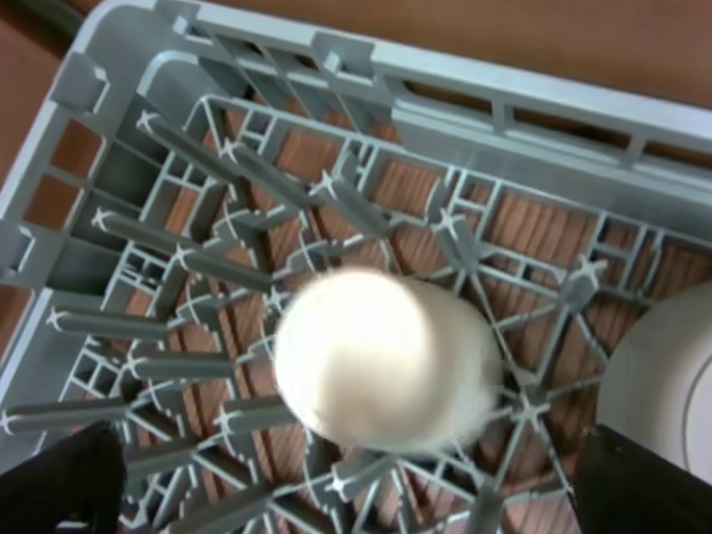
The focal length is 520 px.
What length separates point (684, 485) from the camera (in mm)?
70

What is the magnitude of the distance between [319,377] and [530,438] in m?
0.127

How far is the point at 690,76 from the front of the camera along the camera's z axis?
0.165 meters

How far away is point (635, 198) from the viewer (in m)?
0.226

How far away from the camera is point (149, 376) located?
23.5 cm

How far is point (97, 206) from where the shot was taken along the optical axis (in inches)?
11.79

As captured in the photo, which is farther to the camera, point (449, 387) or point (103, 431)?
point (449, 387)

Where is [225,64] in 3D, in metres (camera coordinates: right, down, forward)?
(-0.076, -0.118, 0.296)

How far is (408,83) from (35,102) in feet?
0.776

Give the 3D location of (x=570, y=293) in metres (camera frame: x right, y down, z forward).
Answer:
(0.085, 0.011, 0.205)

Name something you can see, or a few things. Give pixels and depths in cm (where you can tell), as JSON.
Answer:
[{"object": "upturned white cup", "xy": [384, 365], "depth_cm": 16.3}, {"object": "grey rack", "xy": [132, 217]}]

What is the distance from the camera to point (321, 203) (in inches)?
11.90

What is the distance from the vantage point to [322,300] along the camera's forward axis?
0.176m

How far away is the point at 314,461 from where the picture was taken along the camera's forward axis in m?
0.257

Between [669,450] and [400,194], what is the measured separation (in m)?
0.180

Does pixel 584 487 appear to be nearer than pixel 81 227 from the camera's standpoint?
Yes

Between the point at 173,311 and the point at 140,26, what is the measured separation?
0.163 metres

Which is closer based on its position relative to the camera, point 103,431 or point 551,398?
point 103,431
